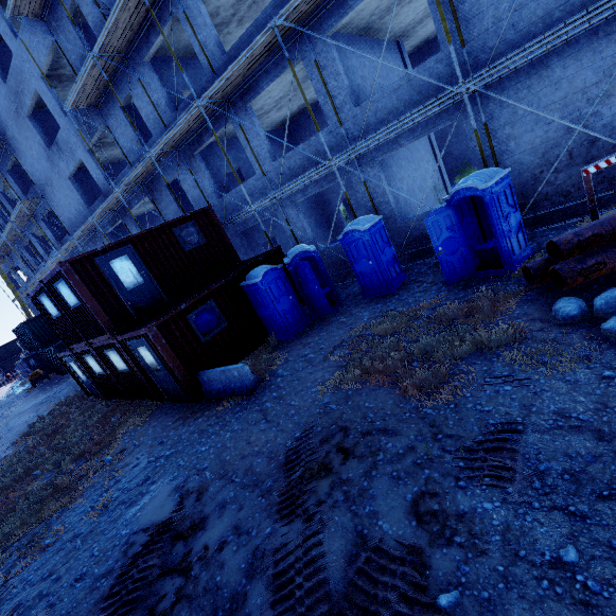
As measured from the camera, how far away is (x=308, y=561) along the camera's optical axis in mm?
3954

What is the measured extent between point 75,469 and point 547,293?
1269 cm

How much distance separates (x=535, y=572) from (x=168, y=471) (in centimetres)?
672

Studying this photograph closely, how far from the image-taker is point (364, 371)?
7.05 metres

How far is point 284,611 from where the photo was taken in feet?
11.8

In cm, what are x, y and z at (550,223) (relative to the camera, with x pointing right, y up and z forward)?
(706, 246, 977)

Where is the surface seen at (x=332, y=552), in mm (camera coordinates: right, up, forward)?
(290, -2880, 3921)

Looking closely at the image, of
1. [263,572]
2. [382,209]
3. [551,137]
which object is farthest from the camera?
[382,209]

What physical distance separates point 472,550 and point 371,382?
139 inches

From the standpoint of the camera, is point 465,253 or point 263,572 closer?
point 263,572

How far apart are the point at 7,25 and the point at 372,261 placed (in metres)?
23.6

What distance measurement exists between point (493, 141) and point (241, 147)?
13.4 metres

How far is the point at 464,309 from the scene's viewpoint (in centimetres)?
736

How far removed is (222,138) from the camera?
1763 centimetres

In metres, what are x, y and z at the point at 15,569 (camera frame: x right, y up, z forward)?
(-5.66, -5.07, 6.58)

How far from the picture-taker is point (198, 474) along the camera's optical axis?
261 inches

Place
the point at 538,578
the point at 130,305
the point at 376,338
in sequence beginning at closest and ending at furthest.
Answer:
the point at 538,578
the point at 376,338
the point at 130,305

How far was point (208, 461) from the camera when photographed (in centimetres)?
685

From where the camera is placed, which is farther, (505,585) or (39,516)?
(39,516)

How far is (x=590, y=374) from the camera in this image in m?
4.45

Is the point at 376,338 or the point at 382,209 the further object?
the point at 382,209

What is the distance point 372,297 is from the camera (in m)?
11.1

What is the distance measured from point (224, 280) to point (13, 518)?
7.89 meters
